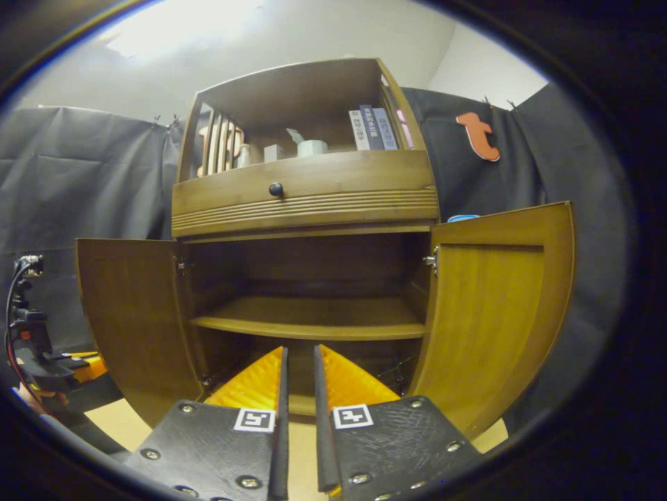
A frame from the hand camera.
Input: Is pixel (308,217) nearer the camera than pixel (376,105), or is it the reverse? Tell me briefly.
Output: Closer: pixel (308,217)
Input: Is pixel (178,234) located more distant from the camera compared to pixel (294,286)? True or false?
Output: false
Input: From pixel (376,105), how far is pixel (369,303) in centimetres? Tell me briefly.
Output: 78.2 cm or so.
Input: What distance is pixel (369,303) from the camera at in centimetres? Answer in a sentence.
Output: The camera is 64.1 cm from pixel (369,303).
